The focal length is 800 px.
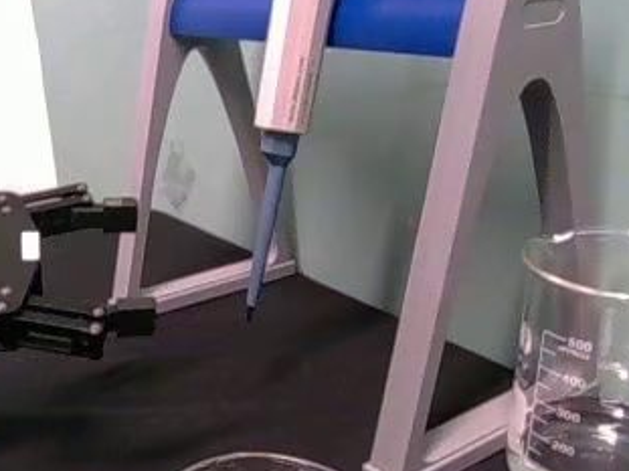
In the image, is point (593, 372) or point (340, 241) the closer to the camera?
point (593, 372)

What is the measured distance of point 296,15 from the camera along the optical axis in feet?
1.367

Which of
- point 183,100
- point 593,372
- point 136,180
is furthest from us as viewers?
point 183,100

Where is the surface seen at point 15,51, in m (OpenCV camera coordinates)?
(-0.374, -0.230, 0.992)

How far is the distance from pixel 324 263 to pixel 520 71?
1.036 ft

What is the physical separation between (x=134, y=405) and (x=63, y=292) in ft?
0.702

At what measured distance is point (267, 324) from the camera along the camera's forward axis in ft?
1.915

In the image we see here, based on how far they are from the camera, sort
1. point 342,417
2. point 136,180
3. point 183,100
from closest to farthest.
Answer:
point 342,417, point 136,180, point 183,100

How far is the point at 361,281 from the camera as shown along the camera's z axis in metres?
0.626

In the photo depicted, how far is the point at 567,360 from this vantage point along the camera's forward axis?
35.7 centimetres

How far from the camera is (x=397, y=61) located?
0.555 meters

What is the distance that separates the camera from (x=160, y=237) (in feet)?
2.550

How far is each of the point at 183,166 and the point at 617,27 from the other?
0.475 meters

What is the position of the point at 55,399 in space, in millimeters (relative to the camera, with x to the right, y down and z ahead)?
(-160, 101, 473)

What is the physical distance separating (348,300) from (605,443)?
0.289 m

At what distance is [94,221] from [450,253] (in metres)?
0.179

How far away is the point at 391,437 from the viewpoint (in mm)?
386

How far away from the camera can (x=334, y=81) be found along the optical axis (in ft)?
1.987

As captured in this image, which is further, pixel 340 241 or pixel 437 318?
pixel 340 241

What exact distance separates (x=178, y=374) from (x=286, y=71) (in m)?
0.206

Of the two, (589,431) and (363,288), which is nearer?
(589,431)

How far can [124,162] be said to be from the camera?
35.35 inches

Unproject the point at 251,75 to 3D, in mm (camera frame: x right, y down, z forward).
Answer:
(-50, -123, 636)
